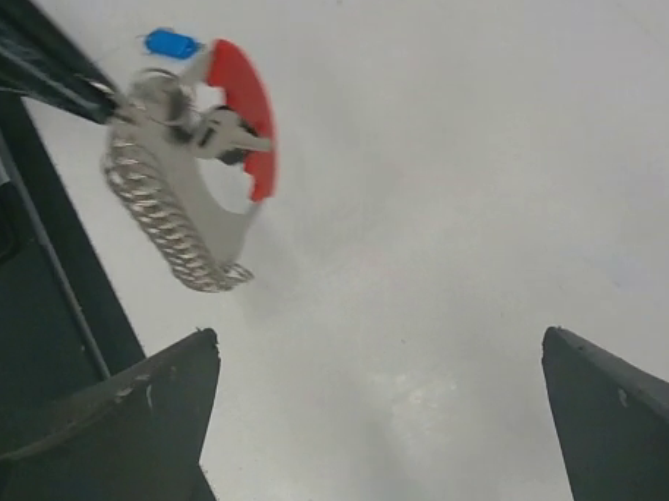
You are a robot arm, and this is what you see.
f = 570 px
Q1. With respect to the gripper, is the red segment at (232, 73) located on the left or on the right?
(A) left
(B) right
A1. A

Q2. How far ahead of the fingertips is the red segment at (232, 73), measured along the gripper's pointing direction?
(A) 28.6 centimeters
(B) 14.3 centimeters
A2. B

